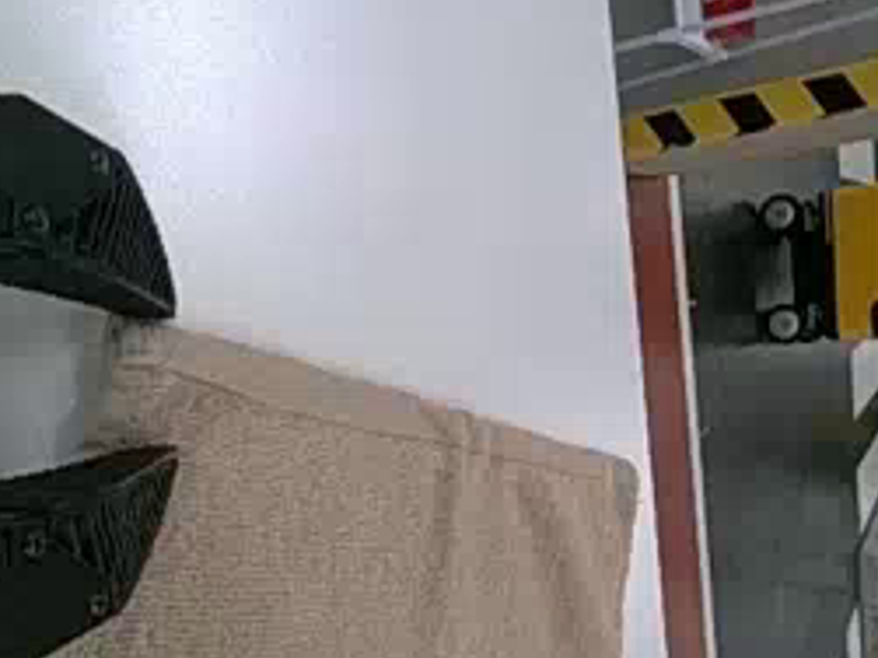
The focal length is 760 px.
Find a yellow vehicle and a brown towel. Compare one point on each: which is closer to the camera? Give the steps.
Yellow vehicle: pixel (851, 271), depth ≈ 349.2 cm
Brown towel: pixel (358, 649), depth ≈ 27.5 cm
Comparison: 27.5 < 349.2
Answer: brown towel
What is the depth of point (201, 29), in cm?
23.7
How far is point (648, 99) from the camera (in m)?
1.905
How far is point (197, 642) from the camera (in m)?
0.228
